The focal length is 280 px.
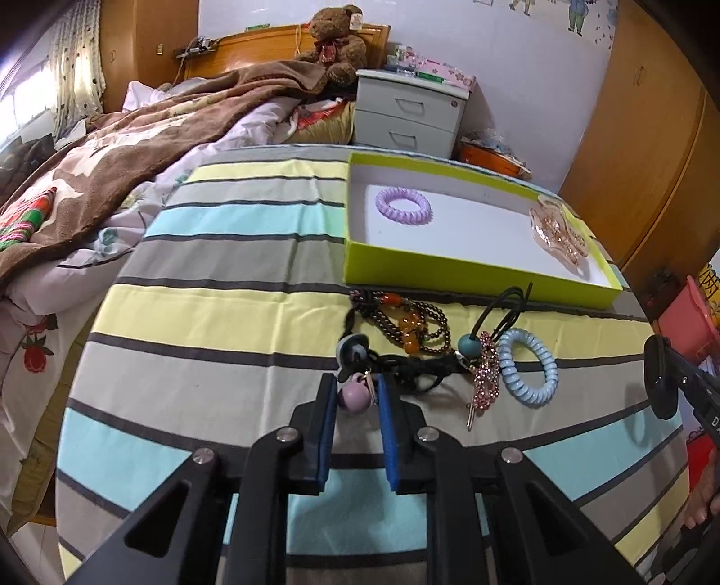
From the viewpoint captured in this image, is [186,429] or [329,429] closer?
[329,429]

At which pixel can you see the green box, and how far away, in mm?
(473, 270), 165 mm

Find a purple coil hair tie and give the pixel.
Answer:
(404, 206)

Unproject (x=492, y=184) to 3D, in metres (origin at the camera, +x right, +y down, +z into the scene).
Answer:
(0.155, -0.142, 0.263)

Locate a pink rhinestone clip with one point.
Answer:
[486,376]

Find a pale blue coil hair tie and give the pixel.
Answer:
[528, 372]

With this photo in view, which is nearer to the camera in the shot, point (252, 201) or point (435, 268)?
point (435, 268)

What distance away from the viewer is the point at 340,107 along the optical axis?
0.84m

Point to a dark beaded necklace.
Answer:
(405, 322)

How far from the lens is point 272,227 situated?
209 millimetres

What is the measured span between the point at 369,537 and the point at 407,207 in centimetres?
25.2

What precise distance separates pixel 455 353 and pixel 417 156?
31.3cm

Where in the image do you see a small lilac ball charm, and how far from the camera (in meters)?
(353, 397), 0.117 meters

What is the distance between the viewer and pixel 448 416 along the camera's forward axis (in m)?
0.13

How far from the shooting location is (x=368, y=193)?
251mm

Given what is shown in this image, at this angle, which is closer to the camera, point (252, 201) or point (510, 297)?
point (510, 297)

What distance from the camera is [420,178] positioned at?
263 millimetres

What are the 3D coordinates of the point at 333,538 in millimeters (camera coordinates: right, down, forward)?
(-10, 102, 92)

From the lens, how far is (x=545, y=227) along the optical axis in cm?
23.6

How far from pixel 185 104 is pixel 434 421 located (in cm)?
125.0

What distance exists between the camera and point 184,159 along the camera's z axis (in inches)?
15.83

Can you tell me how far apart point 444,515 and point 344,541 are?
8.0 cm

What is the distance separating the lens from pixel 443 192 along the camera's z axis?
27.3 centimetres
